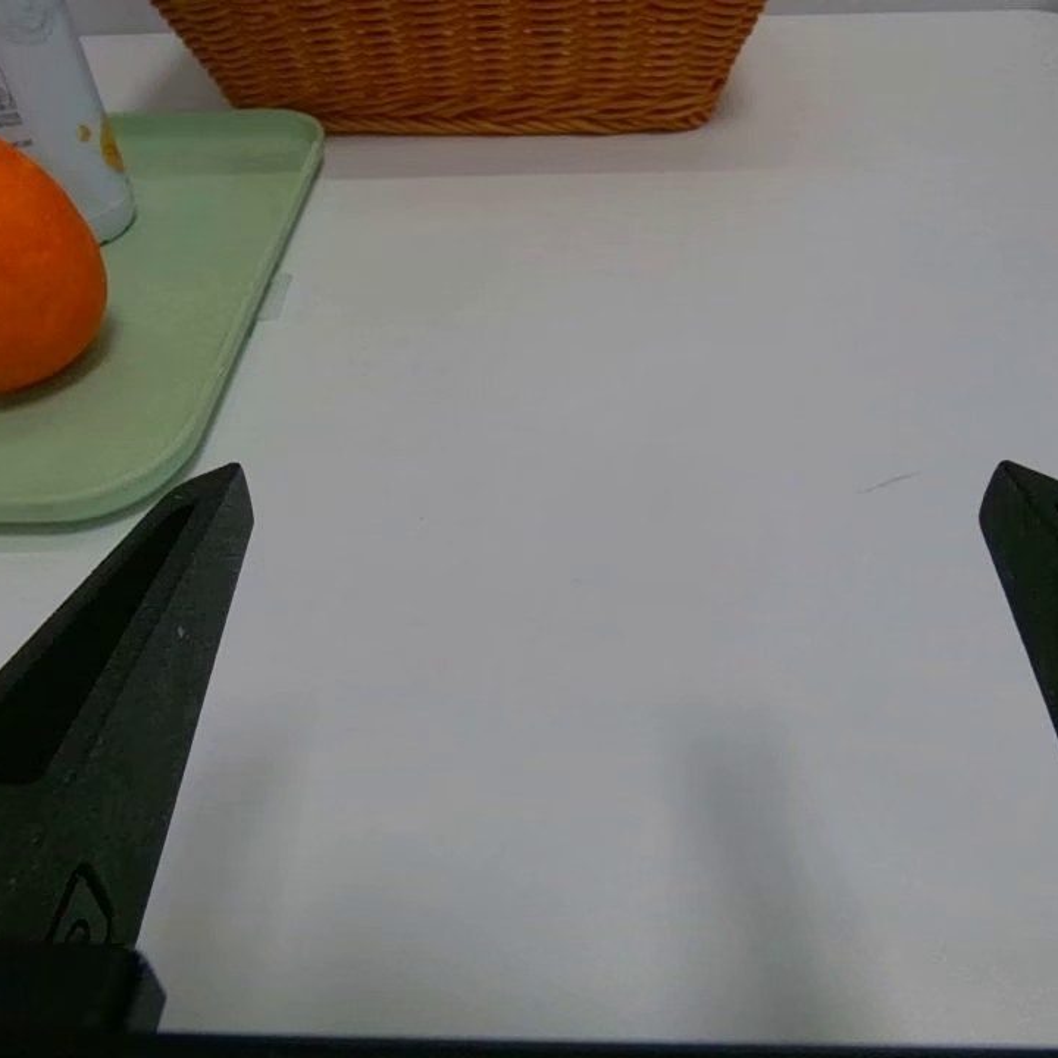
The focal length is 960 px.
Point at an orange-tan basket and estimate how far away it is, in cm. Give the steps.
Location: (454, 68)
Edges: (206, 66), (731, 66)
Size in the image = 731 - 206 = 525 px
True size ≈ 23.0 cm
Depth = focal length · true size / size in the image = 960 · 23.0 / 525 = 42.1 cm
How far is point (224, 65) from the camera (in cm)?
41.9
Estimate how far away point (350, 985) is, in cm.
17.6
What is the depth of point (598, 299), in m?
0.34
